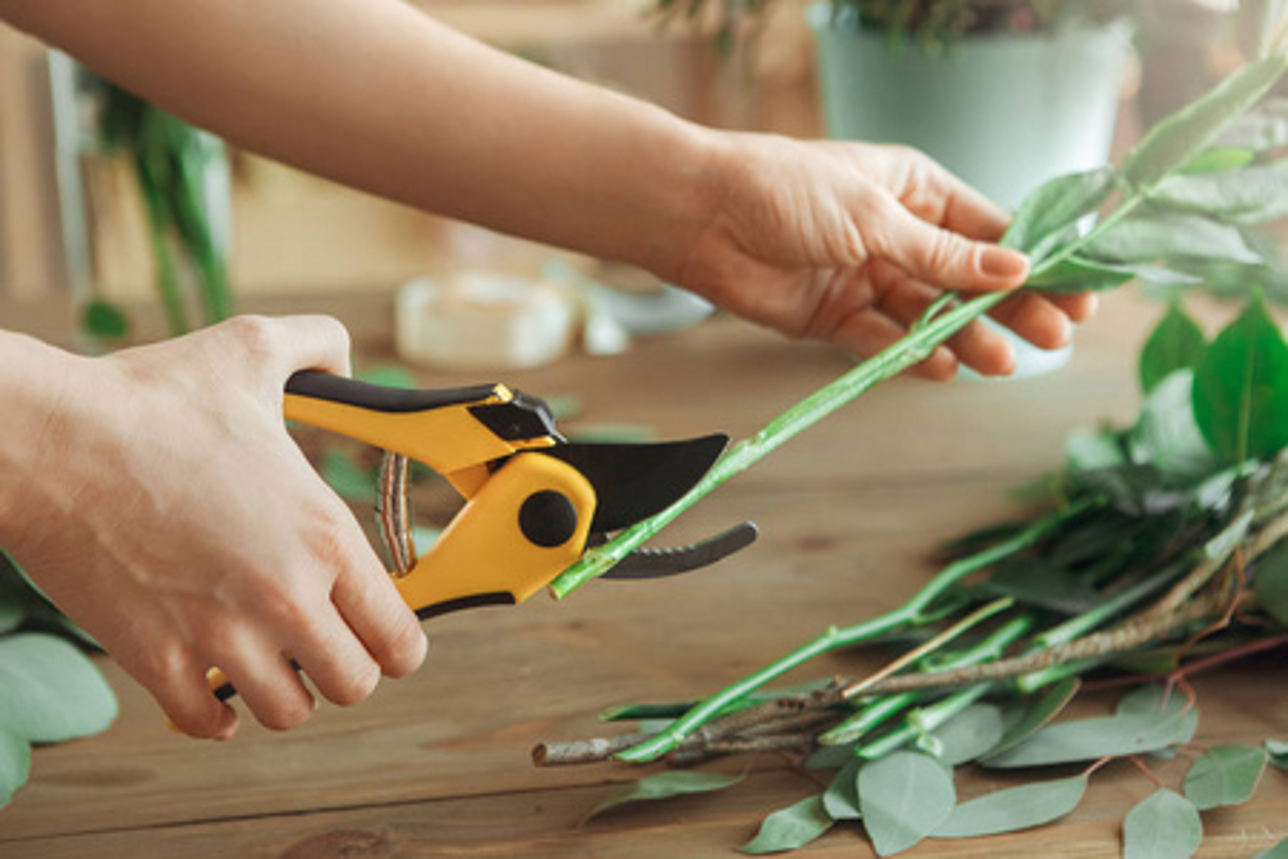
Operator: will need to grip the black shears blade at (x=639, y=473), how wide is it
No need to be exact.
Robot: Probably around 2cm.
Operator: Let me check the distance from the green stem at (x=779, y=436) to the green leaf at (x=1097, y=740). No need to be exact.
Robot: I'd say 15cm.
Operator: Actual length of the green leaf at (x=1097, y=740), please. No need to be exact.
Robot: It's about 7cm long.
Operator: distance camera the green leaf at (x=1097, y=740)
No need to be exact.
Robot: It's roughly 73cm from the lens.
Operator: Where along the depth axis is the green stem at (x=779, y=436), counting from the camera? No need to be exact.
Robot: Somewhere near 74cm.
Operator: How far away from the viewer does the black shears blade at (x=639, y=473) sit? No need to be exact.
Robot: It's roughly 68cm from the lens.
